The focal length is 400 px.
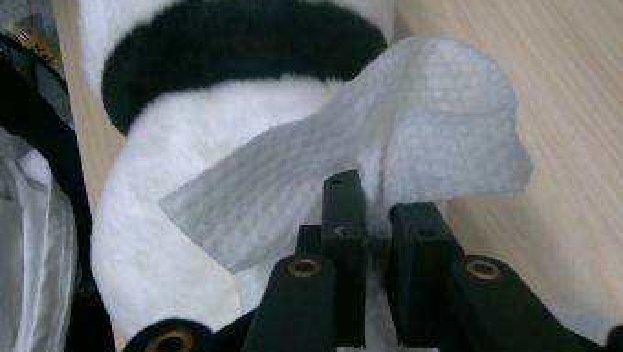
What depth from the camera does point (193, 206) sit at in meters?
0.105

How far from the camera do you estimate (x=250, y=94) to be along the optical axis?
145 mm

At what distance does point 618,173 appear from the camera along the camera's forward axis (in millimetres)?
198

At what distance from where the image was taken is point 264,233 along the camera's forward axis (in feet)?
0.373

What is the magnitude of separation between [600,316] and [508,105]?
0.132 metres

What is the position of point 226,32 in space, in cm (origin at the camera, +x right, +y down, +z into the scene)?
(-3.2, -5.4, 15.0)

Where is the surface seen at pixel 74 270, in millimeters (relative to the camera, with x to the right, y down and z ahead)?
(-189, 75, 324)

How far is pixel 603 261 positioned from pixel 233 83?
0.192 metres

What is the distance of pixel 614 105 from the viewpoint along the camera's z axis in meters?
0.210

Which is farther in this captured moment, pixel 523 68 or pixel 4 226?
pixel 4 226

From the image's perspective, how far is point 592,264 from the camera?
0.188m

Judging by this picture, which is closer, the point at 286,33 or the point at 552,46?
the point at 286,33

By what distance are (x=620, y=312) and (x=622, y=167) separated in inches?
2.89

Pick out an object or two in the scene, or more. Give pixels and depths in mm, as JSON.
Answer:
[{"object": "white wet wipe", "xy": [372, 151], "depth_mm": 113}]

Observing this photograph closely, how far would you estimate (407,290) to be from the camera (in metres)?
0.077

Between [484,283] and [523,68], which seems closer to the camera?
[484,283]

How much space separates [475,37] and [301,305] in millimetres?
233

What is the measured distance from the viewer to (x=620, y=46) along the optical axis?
22.0 centimetres
